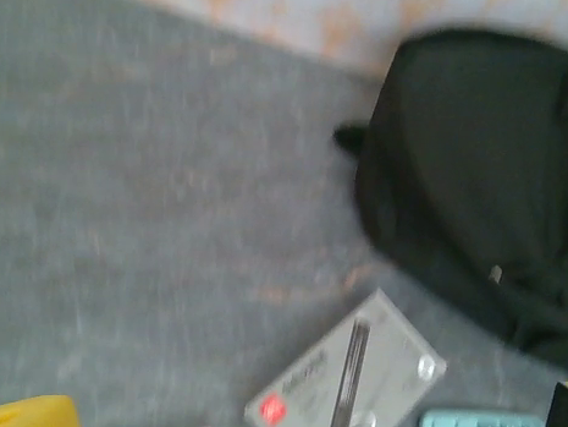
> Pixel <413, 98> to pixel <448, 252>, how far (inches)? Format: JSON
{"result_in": 5.6}
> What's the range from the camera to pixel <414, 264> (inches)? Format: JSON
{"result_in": 17.0}
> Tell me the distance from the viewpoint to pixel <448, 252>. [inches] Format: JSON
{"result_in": 15.8}
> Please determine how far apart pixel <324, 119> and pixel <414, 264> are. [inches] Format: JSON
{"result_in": 7.8}
